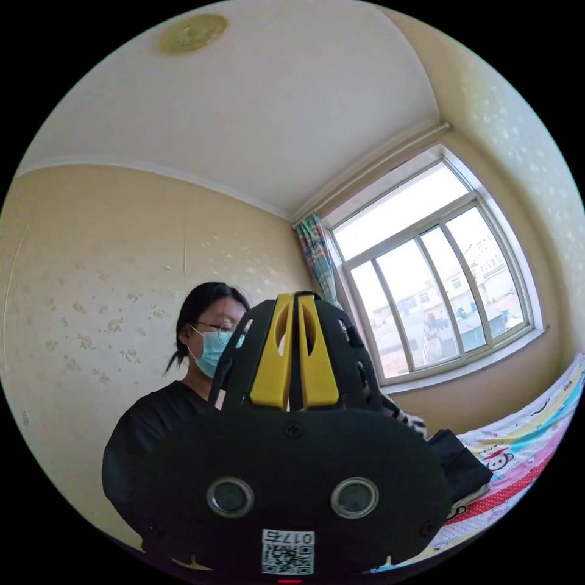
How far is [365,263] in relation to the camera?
170.0 cm

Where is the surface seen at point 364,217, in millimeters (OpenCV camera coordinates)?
(841, -935, 1729)

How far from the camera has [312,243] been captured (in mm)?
1758

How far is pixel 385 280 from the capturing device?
5.037 ft

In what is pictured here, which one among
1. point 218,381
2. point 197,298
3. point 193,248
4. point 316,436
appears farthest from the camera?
point 193,248

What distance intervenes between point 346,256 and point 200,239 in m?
1.530

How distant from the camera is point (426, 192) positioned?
118.7 centimetres

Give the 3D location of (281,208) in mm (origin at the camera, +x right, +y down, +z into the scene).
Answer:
(-128, -1097, 1914)

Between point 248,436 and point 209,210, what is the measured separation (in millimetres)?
1507

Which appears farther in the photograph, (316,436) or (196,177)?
(196,177)

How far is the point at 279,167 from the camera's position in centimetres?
136.2

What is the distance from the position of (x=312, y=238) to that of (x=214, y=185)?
1130 millimetres

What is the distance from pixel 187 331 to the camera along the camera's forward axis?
350mm

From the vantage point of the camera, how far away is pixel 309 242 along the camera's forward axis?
1.778 meters

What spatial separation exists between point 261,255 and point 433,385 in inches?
72.76

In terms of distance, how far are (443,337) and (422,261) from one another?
2.320 feet

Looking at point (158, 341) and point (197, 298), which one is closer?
point (197, 298)

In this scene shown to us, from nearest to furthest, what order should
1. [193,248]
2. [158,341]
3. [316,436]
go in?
1. [316,436]
2. [158,341]
3. [193,248]

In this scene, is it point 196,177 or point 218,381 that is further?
point 196,177

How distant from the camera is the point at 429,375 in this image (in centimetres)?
111.6

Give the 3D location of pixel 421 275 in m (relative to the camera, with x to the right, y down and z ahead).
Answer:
(1.186, -0.214, 1.278)

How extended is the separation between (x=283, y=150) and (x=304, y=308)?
1.720 m

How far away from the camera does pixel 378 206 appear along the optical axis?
1.608 m
